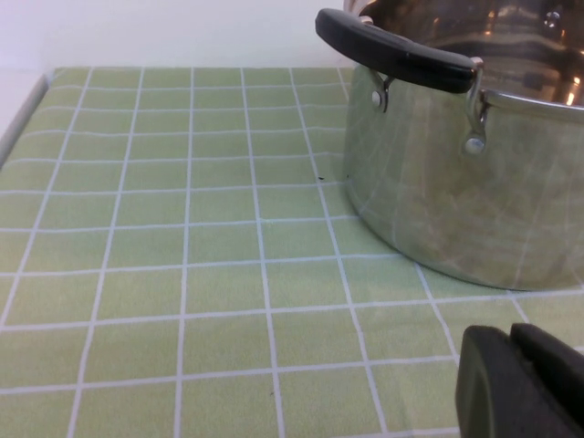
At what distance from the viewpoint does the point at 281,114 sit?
533 mm

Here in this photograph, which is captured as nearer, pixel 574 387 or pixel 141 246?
pixel 574 387

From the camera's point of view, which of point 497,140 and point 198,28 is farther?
point 198,28

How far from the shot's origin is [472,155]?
297mm

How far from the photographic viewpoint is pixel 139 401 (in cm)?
28.8

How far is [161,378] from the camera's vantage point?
30.0 cm

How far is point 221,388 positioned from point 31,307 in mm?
131

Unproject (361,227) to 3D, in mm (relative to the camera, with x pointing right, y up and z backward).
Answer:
(54, -1, -404)

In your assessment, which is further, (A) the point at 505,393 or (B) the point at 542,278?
(B) the point at 542,278

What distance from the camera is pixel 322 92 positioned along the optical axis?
572 mm

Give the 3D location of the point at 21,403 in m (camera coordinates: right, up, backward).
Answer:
(-0.137, -0.091, -0.286)

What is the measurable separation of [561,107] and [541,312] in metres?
0.144

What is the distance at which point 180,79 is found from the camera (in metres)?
0.585

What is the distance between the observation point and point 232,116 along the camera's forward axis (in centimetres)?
52.7

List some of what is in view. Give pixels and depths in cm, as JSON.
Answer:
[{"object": "pot", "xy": [455, 183], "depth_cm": 31.5}]

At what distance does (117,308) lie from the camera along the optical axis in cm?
33.7

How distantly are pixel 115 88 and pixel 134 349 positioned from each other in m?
0.340

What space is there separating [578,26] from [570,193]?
20.9 centimetres
